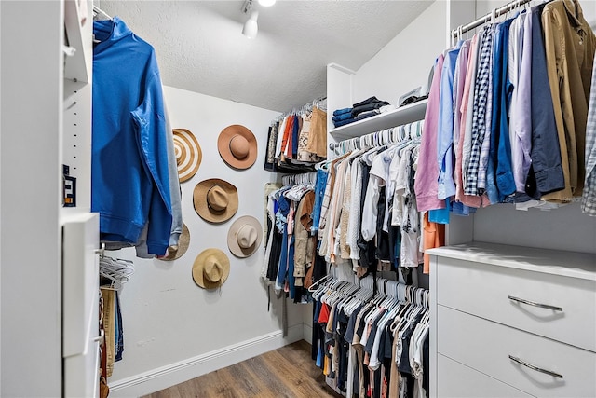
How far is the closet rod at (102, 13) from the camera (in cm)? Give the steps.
Opposite edges: (93, 6), (111, 19)
Real size ≈ 7.7 cm
Size in the image = √((111 - 93)² + (19 - 6)²) = 22 px
Focal length ≈ 270 px
Depth = focal length · real size / size in the image = 270 · 7.7 / 22 = 94.5 cm
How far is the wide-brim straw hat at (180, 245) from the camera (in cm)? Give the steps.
Opposite edges: (185, 224), (161, 259)
Real size ≈ 31.2 cm
Size in the image = √((185 - 161)² + (259 - 224)²) = 42 px
Depth = focal length · real size / size in the image = 270 · 31.2 / 42 = 200.6 cm
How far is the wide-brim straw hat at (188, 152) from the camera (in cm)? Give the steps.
Opposite edges: (180, 128), (187, 181)
Real size ≈ 38.7 cm
Size in the image = √((187 - 180)² + (181 - 128)²) = 53 px
Depth = focal length · real size / size in the image = 270 · 38.7 / 53 = 197.2 cm
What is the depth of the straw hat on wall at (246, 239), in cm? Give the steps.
Opposite edges: (244, 215), (244, 258)
Real size ≈ 34.8 cm
Size in the image = 258 - 215 = 43 px
Depth = focal length · real size / size in the image = 270 · 34.8 / 43 = 218.5 cm
